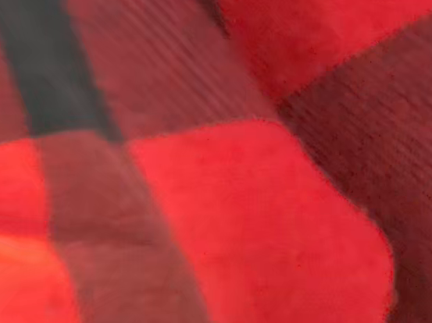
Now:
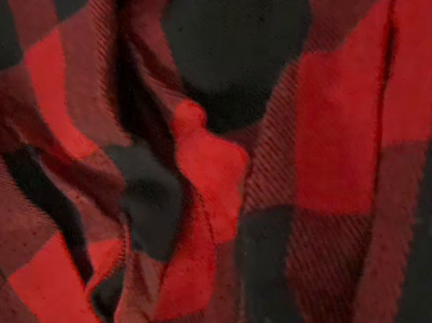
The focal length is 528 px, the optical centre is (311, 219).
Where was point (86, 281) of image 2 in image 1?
out of view
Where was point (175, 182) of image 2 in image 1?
out of view
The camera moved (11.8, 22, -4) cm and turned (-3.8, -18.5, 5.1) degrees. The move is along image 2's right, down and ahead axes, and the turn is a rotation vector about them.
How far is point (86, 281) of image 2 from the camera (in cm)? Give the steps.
In image 1: out of view, so can't triangulate
Estimated depth ≈ 18.9 cm
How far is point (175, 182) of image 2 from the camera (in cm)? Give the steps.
In image 1: out of view, so can't triangulate
Estimated depth ≈ 15.0 cm
